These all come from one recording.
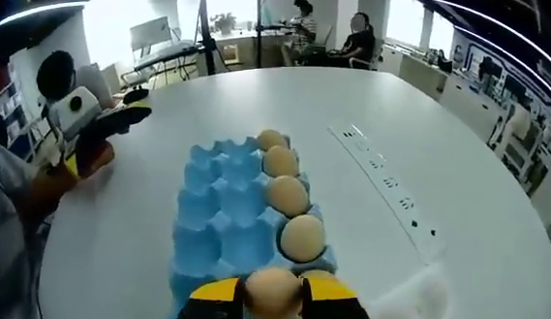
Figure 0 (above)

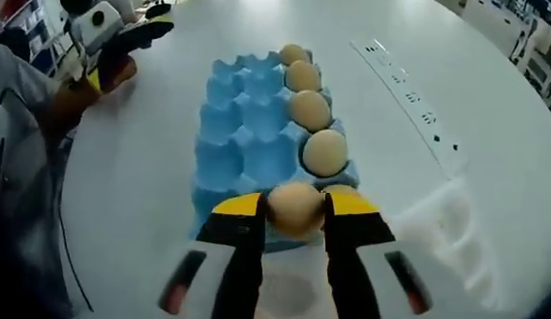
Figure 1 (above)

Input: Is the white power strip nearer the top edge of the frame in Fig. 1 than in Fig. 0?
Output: yes
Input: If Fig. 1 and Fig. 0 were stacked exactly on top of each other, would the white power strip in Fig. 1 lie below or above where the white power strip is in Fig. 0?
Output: above
